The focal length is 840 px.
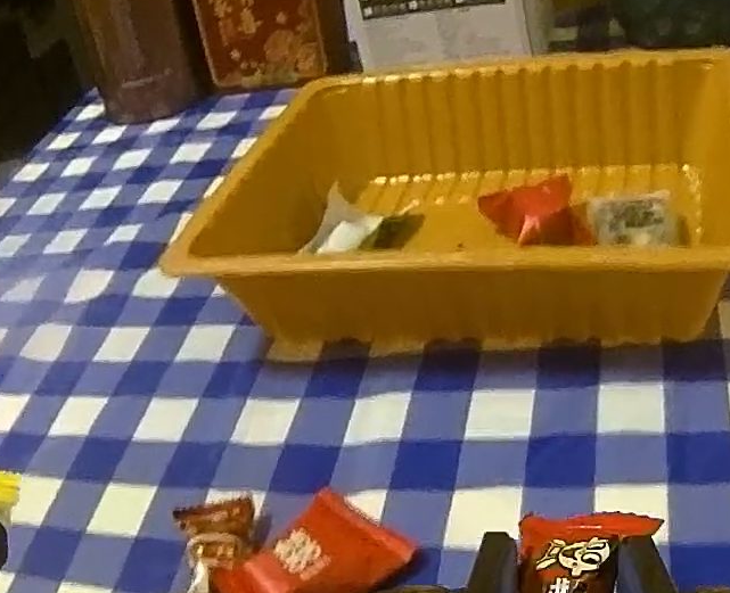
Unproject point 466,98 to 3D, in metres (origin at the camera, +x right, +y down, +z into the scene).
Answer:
(0.058, -0.119, 0.503)

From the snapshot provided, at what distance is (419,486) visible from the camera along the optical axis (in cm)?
33.0

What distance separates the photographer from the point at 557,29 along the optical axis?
26.98 inches

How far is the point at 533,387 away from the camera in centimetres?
35.8

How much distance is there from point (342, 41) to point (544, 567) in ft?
2.070

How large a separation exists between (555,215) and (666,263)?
104mm

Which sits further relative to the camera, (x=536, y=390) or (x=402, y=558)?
(x=536, y=390)

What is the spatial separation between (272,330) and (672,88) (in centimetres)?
26.0

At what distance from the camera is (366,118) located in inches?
20.88

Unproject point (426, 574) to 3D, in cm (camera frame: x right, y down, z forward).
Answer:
(2.0, 9.9, 29.5)

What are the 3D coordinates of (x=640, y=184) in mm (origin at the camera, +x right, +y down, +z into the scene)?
(155, -65, 466)

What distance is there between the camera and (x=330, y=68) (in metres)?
0.692

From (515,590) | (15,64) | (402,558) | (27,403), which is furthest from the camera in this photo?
(15,64)

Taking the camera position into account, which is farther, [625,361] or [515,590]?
[625,361]

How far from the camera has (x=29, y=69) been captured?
3.079ft

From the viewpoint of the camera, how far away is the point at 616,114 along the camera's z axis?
1.549 ft

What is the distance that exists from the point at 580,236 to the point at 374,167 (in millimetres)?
175

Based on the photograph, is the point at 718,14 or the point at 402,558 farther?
the point at 718,14

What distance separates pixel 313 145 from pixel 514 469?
10.32 inches

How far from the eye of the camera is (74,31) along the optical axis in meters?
0.898

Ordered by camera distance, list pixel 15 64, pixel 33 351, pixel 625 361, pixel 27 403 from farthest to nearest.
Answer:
1. pixel 15 64
2. pixel 33 351
3. pixel 27 403
4. pixel 625 361

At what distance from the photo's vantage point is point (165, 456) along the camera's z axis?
0.383 m

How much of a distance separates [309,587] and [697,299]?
19.2 cm
